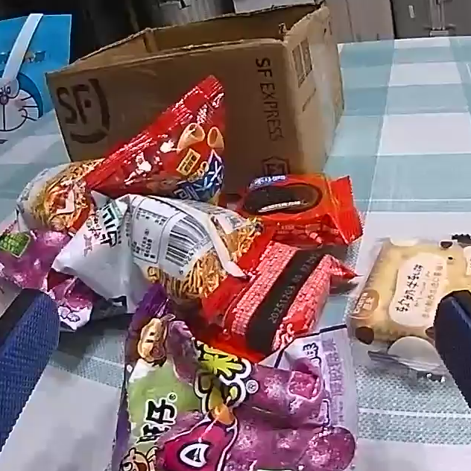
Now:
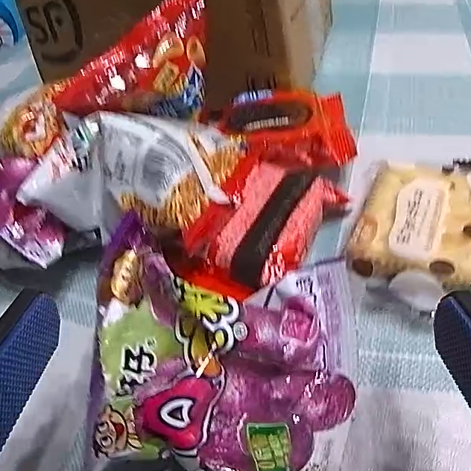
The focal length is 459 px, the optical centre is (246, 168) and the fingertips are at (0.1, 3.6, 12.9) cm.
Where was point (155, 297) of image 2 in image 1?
[177, 358]
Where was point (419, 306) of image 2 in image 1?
[416, 368]
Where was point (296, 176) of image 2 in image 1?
[306, 254]
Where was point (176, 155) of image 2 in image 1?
[197, 233]
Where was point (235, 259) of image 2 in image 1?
[249, 327]
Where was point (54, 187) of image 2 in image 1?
[85, 259]
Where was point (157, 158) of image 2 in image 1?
[180, 235]
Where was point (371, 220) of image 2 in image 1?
[374, 293]
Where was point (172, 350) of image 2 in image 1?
[191, 404]
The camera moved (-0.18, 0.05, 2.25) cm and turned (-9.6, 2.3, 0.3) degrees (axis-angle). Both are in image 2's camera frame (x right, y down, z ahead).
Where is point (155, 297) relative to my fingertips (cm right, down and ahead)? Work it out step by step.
In image 1: (177, 358)
Lens distortion: too large to triangulate
Estimated depth ≈ 14.2 cm
Right of the camera ≈ -2.9 cm
Down from the camera ≈ 4.2 cm
Offset = (right, down, depth) - fingertips = (-2.9, 4.2, 14.2) - (0.1, 3.6, 12.9) = (-3.0, 0.6, 1.3) cm
Would the fingertips close on that exact spot? maybe
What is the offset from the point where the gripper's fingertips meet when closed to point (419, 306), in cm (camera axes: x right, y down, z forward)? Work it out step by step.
In image 1: (416, 368)
Lens distortion: too large to triangulate
Estimated depth ≈ 16.8 cm
Right of the camera ≈ 6.9 cm
Down from the camera ≈ 5.5 cm
Offset = (right, down, depth) - fingertips = (6.9, 5.5, 16.8) - (0.1, 3.6, 12.9) = (6.8, 1.9, 3.9) cm
Would the fingertips close on that exact spot? no
